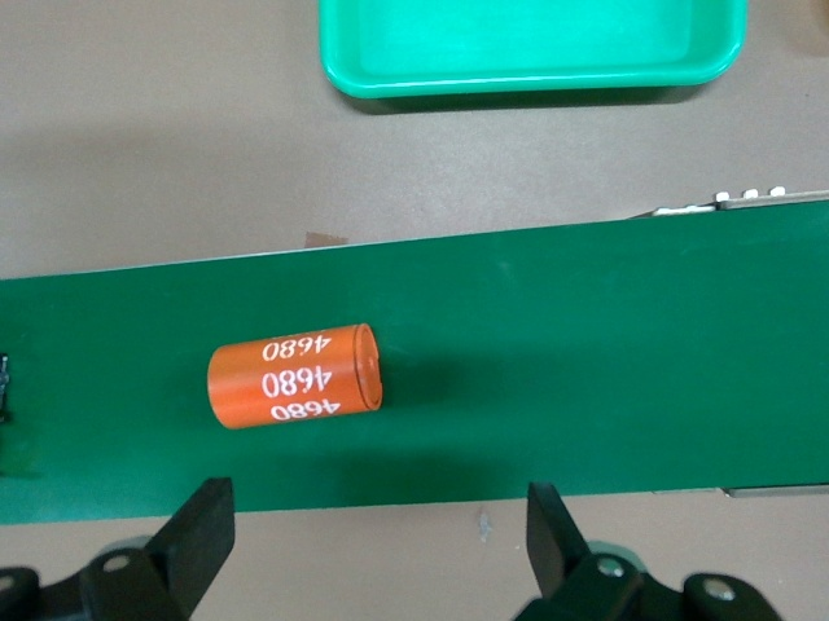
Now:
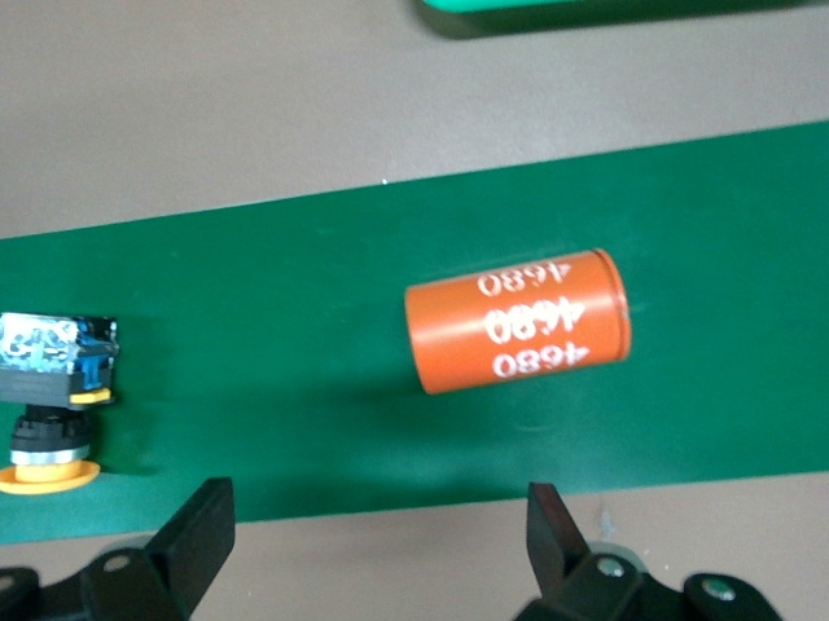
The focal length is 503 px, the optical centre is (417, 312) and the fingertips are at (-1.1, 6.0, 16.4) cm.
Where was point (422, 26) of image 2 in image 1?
[342, 101]
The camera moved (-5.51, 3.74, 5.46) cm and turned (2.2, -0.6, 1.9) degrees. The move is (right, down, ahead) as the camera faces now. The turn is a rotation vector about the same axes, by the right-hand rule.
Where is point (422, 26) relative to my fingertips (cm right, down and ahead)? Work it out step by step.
Same point in image 1: (342, 101)
Lens distortion: small
With the camera's turn undone = (342, 101) rotated by (-2.2, 0.6, -1.9) degrees = (342, 126)
Parallax in y = 126 - 26 = 100 px
Pixels from centre = 126 - 312 = -186 px
Depth = (focal length * move down - pixels from centre * move ahead) / parallax = (503 * 3.74 - (-186) * 5.46) / 100 = (1881.22 - (-1015.56)) / 100 = 2896.78 / 100 = 29.0 cm
Right of the camera ≈ 0.3 cm
Down from the camera ≈ -16.7 cm
From the fingertips = (right, down, depth) - fingertips = (0.3, -16.7, 29.0) - (-1.1, 6.0, 16.4) = (1.4, -22.7, 12.6) cm
Between the fingers? no
